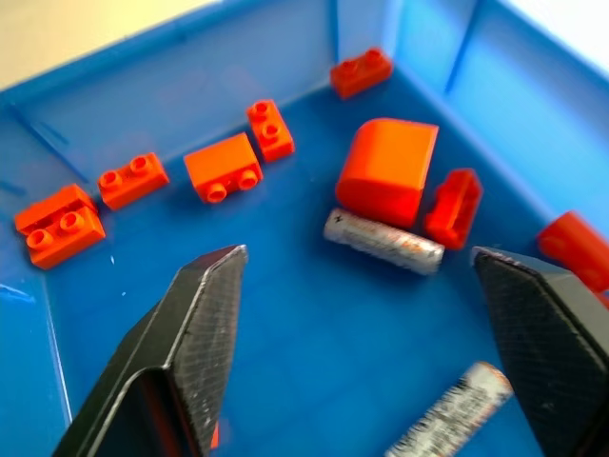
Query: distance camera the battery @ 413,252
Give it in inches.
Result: 6.1 in.
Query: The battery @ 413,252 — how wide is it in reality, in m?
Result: 0.014 m.
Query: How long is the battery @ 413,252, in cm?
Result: 5.0 cm.
